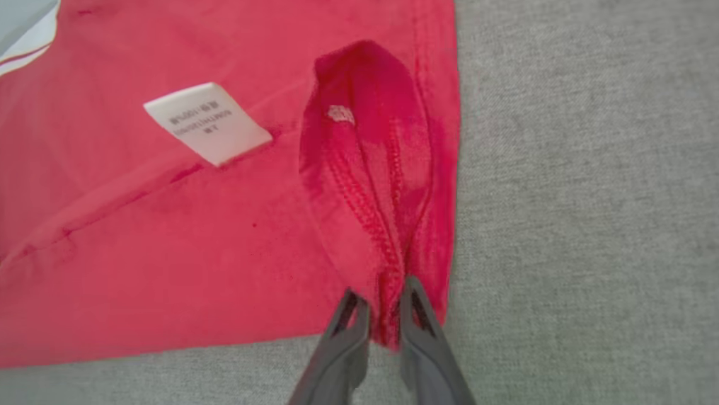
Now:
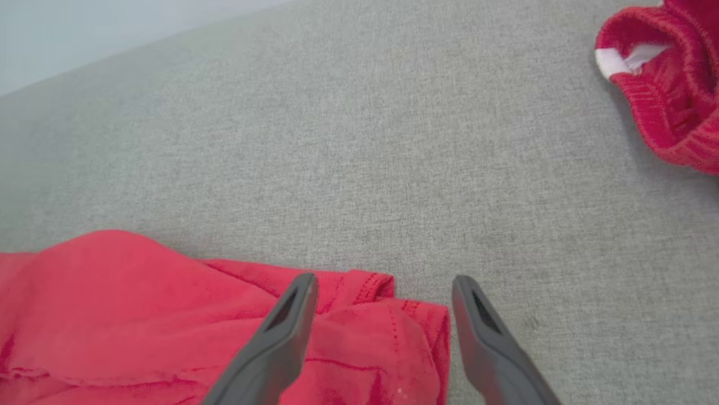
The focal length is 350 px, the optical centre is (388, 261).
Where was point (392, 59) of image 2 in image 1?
out of view
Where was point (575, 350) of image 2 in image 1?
[670, 16]
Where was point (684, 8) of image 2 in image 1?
out of view
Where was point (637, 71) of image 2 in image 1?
out of view
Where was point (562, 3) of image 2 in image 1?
out of view
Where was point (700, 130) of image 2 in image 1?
out of view
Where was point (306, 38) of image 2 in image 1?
out of view
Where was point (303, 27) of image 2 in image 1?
out of view
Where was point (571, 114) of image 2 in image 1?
out of view
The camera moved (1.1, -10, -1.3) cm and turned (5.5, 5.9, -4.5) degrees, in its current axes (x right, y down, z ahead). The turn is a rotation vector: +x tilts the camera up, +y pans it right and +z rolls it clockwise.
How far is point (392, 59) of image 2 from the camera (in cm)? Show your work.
Match in image 1: out of view, so can't triangulate
Depth by eye ~ 22.7 cm
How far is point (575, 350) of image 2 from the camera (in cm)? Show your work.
Match in image 1: (670, 16)
Lens distortion: too large to triangulate
Depth by eye ~ 14.3 cm
